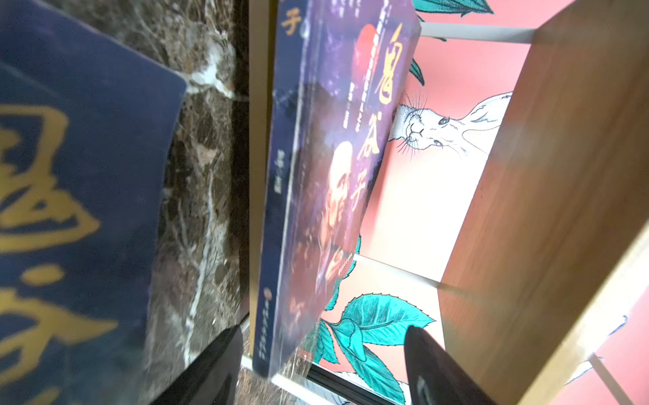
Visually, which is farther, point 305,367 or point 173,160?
point 305,367

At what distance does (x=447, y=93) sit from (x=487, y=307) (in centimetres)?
33.7

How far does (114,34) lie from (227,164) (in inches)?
3.10

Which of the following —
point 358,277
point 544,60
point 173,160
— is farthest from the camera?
point 358,277

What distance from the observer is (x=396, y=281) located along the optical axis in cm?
52.9

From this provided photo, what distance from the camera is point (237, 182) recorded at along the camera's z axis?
0.168 meters

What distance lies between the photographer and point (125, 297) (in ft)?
0.303

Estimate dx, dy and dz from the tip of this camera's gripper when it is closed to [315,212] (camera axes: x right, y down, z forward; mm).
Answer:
(-4, -49, 26)

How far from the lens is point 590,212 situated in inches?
4.23

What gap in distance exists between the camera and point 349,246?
0.213 m

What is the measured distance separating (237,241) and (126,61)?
0.133 meters

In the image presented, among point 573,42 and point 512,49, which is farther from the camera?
point 512,49

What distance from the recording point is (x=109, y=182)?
0.078 metres

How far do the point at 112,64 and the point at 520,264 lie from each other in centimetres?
22.5

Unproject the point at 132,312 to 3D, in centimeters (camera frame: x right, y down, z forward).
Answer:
(-8.0, 4.1, 9.6)

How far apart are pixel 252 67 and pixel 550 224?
0.611ft

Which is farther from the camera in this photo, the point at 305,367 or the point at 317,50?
the point at 305,367

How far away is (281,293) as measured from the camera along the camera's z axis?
0.107 metres

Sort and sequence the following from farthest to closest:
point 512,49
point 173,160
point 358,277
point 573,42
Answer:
point 358,277
point 512,49
point 573,42
point 173,160

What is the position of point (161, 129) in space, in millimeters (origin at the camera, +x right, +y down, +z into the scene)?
(-61, -28, 87)

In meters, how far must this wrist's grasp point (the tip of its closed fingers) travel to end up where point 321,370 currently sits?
0.719

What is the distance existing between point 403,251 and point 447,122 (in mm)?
257

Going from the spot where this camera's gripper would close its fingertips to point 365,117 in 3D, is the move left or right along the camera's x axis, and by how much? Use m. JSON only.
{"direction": "right", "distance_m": 0.029}

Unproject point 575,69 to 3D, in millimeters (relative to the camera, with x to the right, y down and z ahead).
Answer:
(159, -81, 141)

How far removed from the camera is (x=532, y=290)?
13.2 centimetres

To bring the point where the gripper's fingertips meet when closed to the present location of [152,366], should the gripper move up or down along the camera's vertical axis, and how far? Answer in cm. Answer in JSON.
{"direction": "down", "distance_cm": 3.7}

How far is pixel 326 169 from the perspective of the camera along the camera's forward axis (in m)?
0.119
